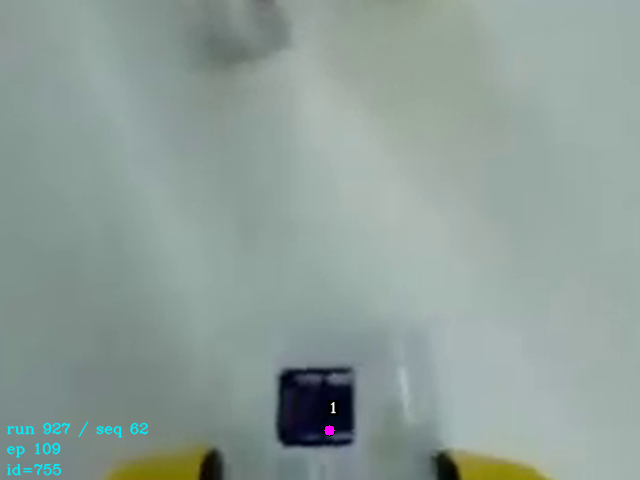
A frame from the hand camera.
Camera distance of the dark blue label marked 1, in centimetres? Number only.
13.6
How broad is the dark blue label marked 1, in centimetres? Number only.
2.3
